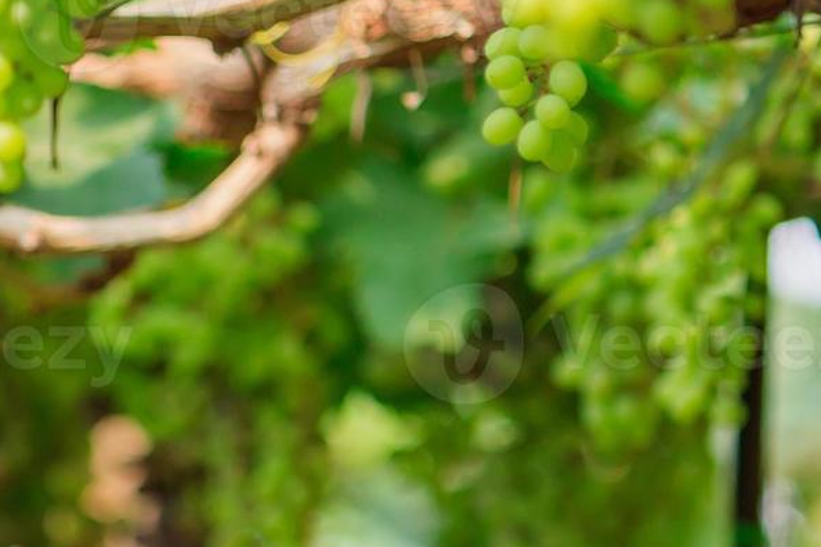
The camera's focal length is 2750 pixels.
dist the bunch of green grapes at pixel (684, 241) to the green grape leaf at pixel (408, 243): 0.2 metres
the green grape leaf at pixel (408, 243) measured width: 0.1 metres
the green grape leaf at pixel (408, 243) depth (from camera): 1.7 metres
